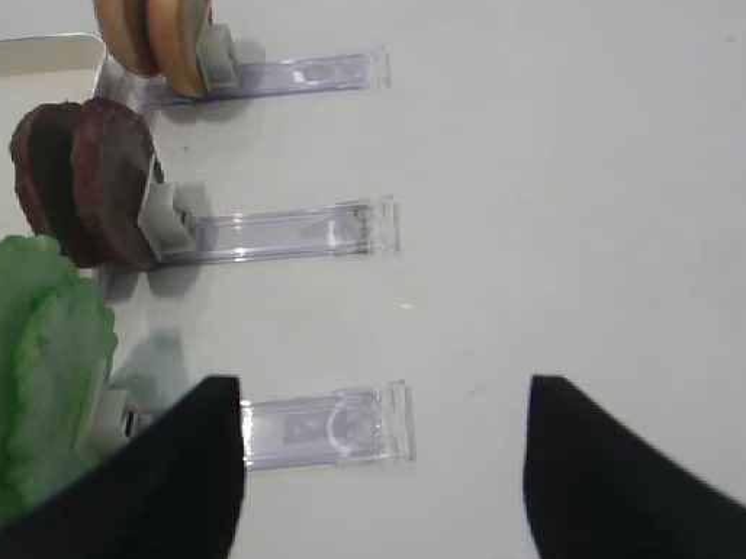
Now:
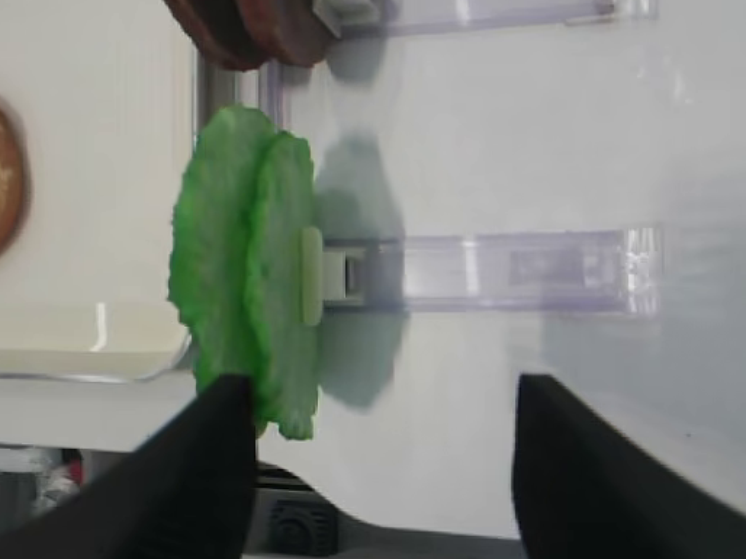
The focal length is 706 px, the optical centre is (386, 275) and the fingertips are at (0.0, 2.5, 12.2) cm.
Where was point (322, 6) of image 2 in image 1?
[146, 223]
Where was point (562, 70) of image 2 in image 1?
[332, 283]
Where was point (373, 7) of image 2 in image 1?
[191, 240]
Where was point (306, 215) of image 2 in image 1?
[98, 350]
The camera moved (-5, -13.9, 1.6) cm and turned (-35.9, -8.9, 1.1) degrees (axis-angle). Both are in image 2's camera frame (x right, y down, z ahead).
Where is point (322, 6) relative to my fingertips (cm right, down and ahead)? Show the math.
Same point in image 1: (146, 223)
Lens distortion: small
Without the rotation = (146, 223) rotated by (35.9, 8.9, -1.1) degrees = (210, -298)
Parallax in y = -298 - 6 = -304 px
Pixels from centre = -298 - 275 = -573 px
Depth = (focal length * move down - pixels from centre * move ahead) / parallax = (706 * (-13.9) - (-573) * 1.6) / (-304) = (-9813.4 - (-916.8)) / (-304) = -8896.6 / (-304) = 29.3 cm
Right of the camera = (x - centre x) * depth / focal length = (322 - 386) * 29.3 / 706 = -2.7 cm
Down from the camera = (y - centre y) * depth / focal length = (6 - 275) * 29.3 / 706 = -11.2 cm
Offset = (right, down, depth) - fingertips = (-2.7, -11.2, 29.3) - (0.0, 2.5, 12.2) = (-2.7, -13.7, 17.1) cm
Between the fingers? no
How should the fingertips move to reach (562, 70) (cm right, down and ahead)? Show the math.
Same point in image 1: (332, 283)
Lens distortion: small
Without the rotation = (332, 283) rotated by (35.9, 8.9, -1.1) degrees = (441, -225)
Parallax in y = -225 - 70 = -295 px
Pixels from centre = -225 - 275 = -500 px
Depth = (focal length * move down - pixels from centre * move ahead) / parallax = (706 * (-13.9) - (-500) * 1.6) / (-295) = (-9813.4 - (-800)) / (-295) = -9013.4 / (-295) = 30.6 cm
Right of the camera = (x - centre x) * depth / focal length = (562 - 386) * 30.6 / 706 = 7.6 cm
Down from the camera = (y - centre y) * depth / focal length = (70 - 275) * 30.6 / 706 = -8.9 cm
Offset = (right, down, depth) - fingertips = (7.6, -8.9, 30.6) - (0.0, 2.5, 12.2) = (7.6, -11.4, 18.4) cm
Between the fingers? no
